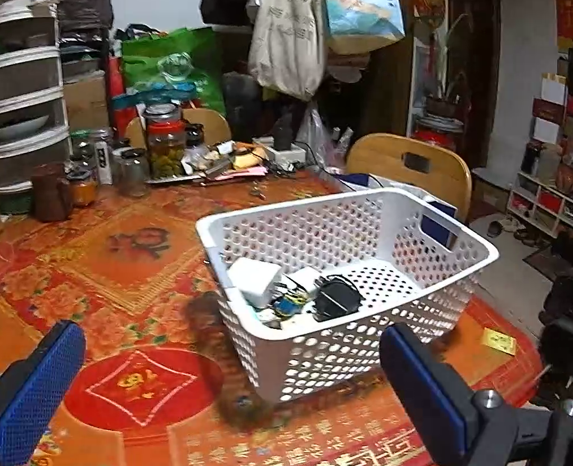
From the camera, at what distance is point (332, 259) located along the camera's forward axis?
520 millimetres

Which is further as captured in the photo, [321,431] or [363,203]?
[363,203]

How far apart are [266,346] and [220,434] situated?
124mm

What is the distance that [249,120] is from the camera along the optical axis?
4.667 ft

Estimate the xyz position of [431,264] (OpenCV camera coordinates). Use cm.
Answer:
(20.9, 4.5, 46.6)

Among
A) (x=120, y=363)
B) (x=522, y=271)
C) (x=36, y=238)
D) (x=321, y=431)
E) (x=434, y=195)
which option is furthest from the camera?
(x=522, y=271)

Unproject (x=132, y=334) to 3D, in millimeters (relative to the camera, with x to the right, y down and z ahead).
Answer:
(-194, 133, 401)

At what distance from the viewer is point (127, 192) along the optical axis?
2.518ft

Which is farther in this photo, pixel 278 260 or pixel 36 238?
pixel 36 238

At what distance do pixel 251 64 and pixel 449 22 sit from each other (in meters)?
2.08

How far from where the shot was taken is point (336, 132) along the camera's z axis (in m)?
1.17

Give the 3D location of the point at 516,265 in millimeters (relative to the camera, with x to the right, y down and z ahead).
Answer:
(1606, 234, 2009)

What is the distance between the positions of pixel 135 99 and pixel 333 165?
781 millimetres

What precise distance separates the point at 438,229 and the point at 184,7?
5.045 ft

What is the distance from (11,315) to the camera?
15.21 inches

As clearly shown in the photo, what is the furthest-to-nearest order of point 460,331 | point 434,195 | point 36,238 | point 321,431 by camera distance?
point 434,195 → point 36,238 → point 460,331 → point 321,431

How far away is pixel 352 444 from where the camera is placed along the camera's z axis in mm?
293

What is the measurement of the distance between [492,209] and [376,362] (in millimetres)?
2884

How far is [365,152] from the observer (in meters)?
1.01

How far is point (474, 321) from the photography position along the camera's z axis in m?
0.45

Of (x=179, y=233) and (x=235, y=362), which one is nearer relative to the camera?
(x=235, y=362)

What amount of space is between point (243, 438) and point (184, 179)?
0.67 m

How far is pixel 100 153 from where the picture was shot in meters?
0.76
